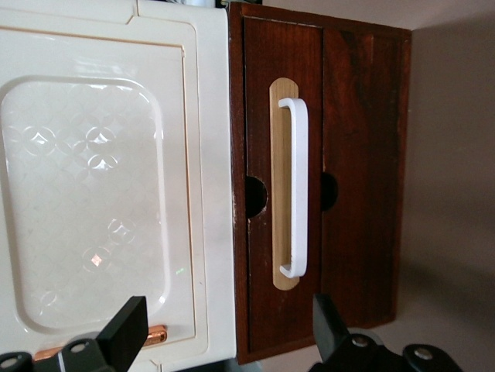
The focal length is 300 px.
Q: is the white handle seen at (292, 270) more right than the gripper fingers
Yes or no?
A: yes
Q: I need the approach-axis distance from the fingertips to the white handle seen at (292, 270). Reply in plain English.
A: Measured along the approach axis, the fingertips are short of the white handle seen at (292, 270) by 4.3 inches.
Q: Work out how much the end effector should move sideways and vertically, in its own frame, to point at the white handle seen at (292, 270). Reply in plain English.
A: To line the gripper up with the white handle seen at (292, 270) in its own frame, it should move 2.1 inches to the right and 1.6 inches down.
